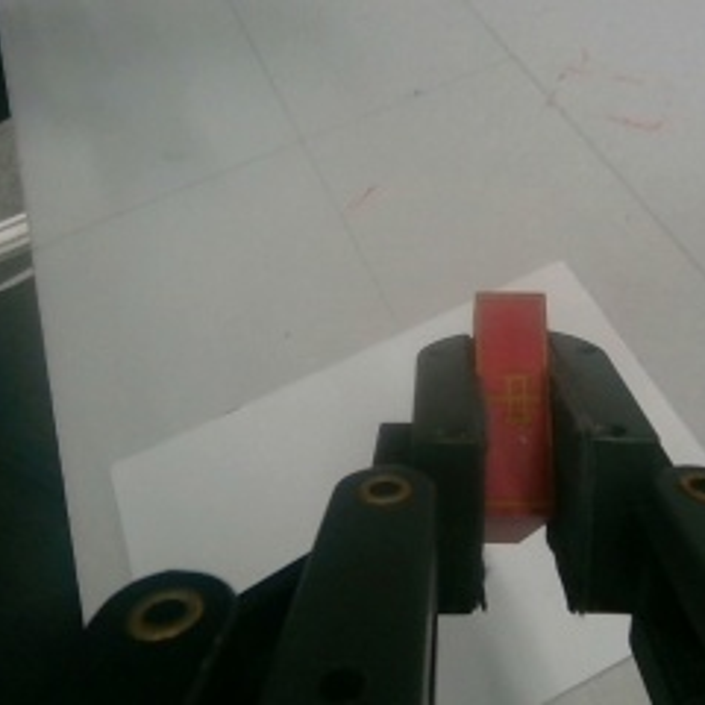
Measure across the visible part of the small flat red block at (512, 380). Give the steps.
Actual size ≈ 3.9 cm
Edges: (510, 291), (516, 538)
Size in the image = sqrt((516 - 510)^2 + (538 - 291)^2) = 247 px
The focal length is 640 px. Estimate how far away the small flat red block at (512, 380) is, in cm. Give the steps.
Depth = focal length * actual size / size in the image = 640 * 3.9 / 247 = 10.1 cm
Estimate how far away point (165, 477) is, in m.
0.180
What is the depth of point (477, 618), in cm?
15.2
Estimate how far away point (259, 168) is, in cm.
23.9
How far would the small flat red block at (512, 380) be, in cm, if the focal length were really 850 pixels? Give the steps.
Depth = focal length * actual size / size in the image = 850 * 3.9 / 247 = 13.4 cm
